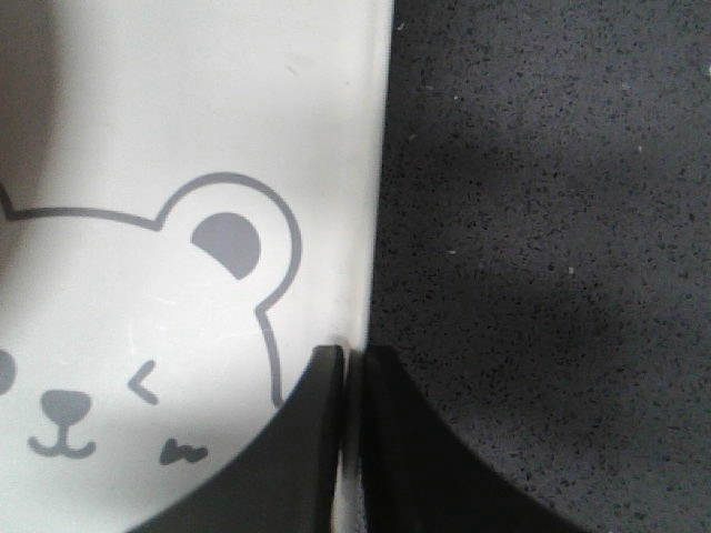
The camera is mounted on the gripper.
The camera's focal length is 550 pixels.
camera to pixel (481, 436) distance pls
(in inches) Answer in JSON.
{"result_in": 8.9}

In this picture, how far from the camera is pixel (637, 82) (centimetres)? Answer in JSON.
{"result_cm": 24.2}

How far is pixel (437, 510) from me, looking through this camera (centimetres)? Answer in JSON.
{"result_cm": 6.2}

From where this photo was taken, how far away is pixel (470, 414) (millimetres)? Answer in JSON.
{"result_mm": 227}

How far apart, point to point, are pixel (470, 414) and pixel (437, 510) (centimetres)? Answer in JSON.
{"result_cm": 17.3}

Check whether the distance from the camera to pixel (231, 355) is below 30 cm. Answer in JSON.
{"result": true}

